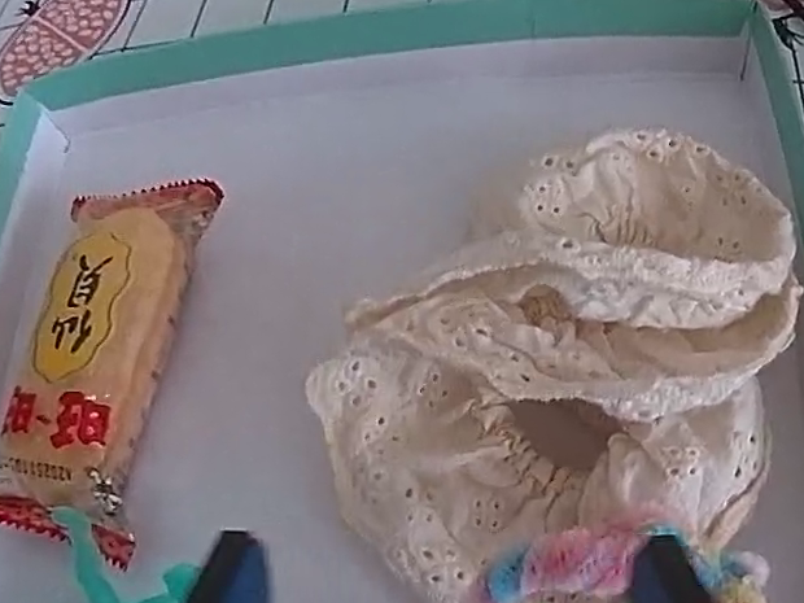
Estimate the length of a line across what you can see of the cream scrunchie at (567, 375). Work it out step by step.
True size ≈ 10.1 cm
Opposite edges: (323, 427), (796, 309)
Apparent size = √((796 - 323)² + (427 - 309)²) = 487 px
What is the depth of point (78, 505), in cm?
17.5
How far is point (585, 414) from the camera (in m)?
0.165
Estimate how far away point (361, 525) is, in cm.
16.5
